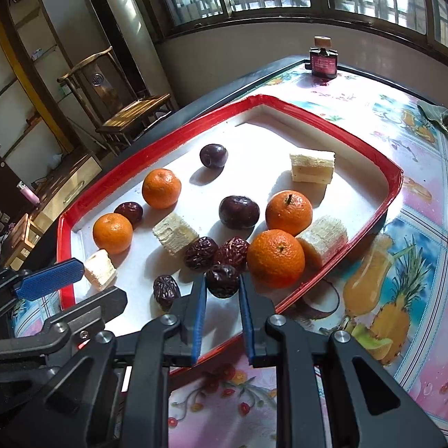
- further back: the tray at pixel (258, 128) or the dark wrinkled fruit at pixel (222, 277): The tray
